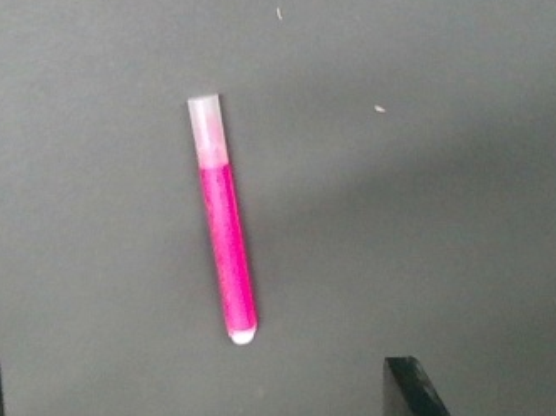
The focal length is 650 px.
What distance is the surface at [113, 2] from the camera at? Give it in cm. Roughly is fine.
31
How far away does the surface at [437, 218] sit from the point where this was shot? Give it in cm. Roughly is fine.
36
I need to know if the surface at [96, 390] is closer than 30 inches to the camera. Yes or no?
yes
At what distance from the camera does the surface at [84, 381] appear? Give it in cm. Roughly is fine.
36
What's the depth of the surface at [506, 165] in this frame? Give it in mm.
361
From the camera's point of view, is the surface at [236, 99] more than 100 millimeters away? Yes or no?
yes
